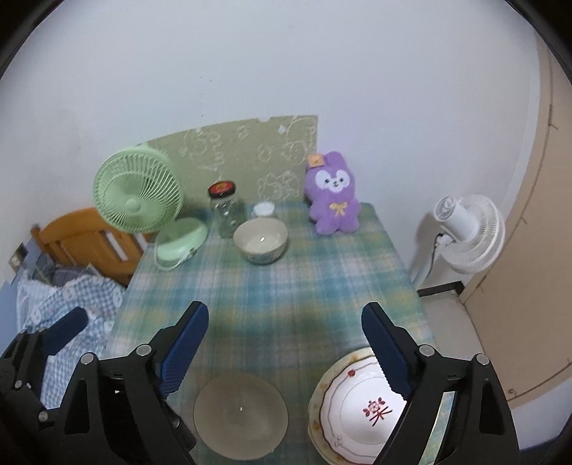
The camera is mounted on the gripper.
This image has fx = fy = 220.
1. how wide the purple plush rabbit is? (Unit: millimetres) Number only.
123
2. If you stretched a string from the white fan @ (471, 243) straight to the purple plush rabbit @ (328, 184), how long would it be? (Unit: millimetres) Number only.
516
